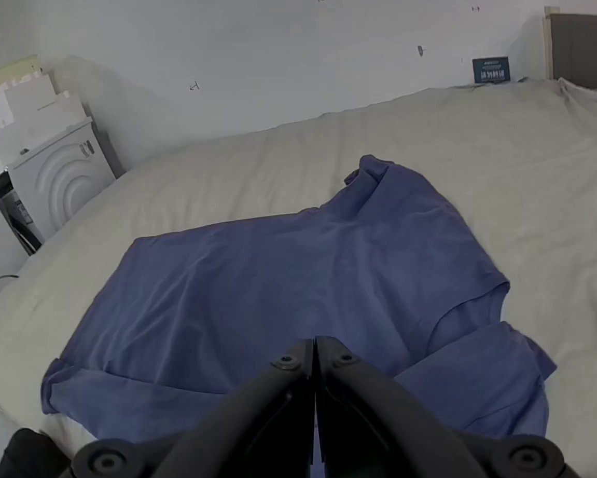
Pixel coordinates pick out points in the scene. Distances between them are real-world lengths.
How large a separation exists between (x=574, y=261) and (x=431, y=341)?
217 millimetres

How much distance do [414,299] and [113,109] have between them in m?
1.650

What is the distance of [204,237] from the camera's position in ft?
1.747

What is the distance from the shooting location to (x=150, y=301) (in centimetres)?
43.0

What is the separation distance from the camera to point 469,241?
0.338 m

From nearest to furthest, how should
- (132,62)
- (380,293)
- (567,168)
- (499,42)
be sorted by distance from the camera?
(380,293) → (567,168) → (499,42) → (132,62)

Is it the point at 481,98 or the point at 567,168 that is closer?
the point at 567,168

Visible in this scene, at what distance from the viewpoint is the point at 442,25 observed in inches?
33.81

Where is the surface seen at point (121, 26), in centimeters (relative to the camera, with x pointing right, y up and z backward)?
(-87.6, 97.7, -99.8)

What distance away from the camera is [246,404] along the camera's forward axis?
6.9 centimetres

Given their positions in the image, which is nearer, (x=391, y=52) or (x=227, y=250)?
(x=227, y=250)

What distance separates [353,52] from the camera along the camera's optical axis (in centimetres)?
99.2

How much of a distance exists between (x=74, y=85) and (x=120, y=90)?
37.1 centimetres

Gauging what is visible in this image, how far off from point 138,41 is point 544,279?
1620mm

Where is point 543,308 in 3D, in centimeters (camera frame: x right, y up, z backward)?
(25.9, -8.1, -23.8)

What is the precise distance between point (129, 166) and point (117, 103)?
365mm

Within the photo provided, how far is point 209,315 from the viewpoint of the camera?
371 mm

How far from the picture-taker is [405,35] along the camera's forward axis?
91.7cm

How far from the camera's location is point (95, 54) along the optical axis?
1.088 m

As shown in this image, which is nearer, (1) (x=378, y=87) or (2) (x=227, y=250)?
(2) (x=227, y=250)

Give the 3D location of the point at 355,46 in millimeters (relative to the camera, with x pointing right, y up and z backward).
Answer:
(216, 751, -979)

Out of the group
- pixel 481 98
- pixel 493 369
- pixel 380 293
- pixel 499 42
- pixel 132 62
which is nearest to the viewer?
pixel 493 369

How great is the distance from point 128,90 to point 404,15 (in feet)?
4.330
